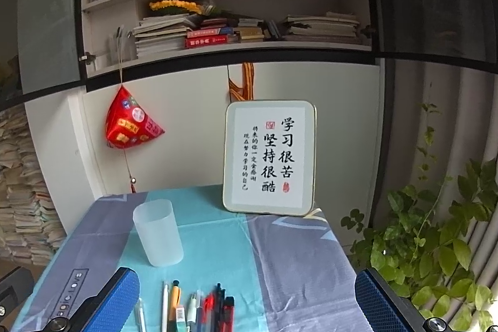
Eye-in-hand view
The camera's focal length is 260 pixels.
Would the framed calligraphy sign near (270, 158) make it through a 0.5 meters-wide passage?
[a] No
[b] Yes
b
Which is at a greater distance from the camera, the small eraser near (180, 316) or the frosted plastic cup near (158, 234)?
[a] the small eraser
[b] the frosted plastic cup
b
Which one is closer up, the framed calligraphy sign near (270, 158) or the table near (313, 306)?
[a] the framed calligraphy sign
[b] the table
b
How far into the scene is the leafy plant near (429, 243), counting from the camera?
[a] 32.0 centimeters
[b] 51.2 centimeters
b
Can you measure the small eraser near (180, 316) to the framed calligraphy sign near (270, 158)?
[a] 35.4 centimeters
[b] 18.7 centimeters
a
